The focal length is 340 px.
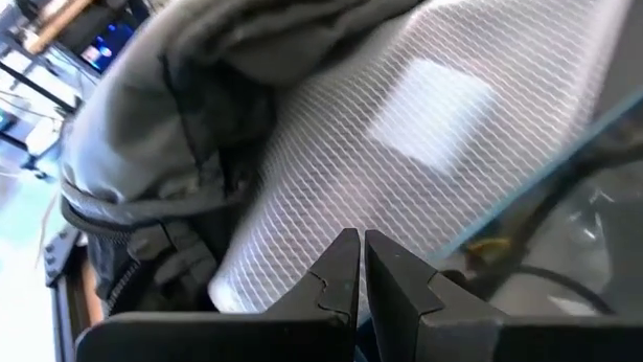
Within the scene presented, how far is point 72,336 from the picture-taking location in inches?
11.90

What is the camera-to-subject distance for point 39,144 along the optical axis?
2.896 meters

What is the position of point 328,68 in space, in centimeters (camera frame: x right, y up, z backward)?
(0.4, 6.1, -18.3)

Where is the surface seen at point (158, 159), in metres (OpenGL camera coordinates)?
(-0.076, 0.010, -0.158)

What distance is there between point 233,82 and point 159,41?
3.8cm

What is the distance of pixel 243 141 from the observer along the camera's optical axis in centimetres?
18.3

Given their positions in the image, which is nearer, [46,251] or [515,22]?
[515,22]

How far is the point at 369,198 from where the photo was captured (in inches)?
5.91

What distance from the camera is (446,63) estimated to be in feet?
0.538

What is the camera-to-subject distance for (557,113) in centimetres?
14.0

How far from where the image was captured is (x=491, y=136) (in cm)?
14.3

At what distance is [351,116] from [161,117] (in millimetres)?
88

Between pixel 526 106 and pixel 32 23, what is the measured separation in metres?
3.445

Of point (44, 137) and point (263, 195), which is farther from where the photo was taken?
point (44, 137)

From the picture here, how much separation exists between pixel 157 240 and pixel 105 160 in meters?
0.045

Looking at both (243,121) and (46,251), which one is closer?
(243,121)

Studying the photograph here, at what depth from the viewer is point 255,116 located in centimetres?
18.2

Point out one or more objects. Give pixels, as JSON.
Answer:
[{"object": "pouch", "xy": [306, 255]}]
